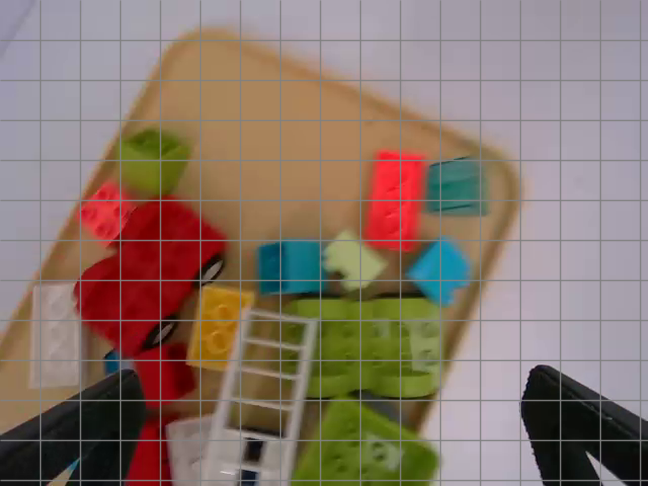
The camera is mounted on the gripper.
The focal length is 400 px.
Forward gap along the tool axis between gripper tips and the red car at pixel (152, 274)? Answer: 0.139 meters.
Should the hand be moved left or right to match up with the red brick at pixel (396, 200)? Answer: Right.
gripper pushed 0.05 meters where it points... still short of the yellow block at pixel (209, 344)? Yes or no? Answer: Yes.
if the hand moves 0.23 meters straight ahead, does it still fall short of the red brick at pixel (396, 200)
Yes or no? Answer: No.
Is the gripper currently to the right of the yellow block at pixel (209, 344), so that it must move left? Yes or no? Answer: Yes.
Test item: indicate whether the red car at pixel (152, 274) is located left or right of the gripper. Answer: Left.
